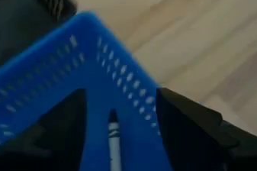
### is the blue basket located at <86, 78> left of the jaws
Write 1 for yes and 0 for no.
1

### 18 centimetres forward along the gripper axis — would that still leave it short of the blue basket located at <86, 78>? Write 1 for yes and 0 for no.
0

